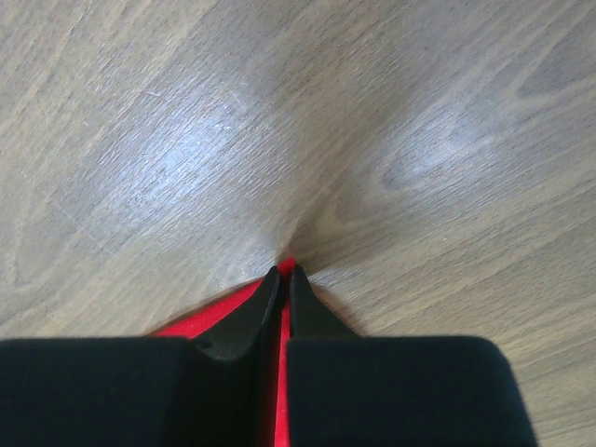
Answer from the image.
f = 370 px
Prompt: Pixel [400, 299] and pixel [279, 301]: which of them is farther from the lens?
Response: pixel [400, 299]

Prompt: Can you tell me which is farther away, pixel [270, 44] or pixel [292, 242]?
Response: pixel [292, 242]

Prompt: Check whether the distance from the camera to pixel [141, 401] is below 0.54 in.
Response: nope

Prompt: what is distance of pixel [292, 237] to the camera
No need to be exact.
Response: 6 in

Prompt: How far does pixel [567, 182] lie from the point of view of this shot? No need to be exact.
Response: 5 in

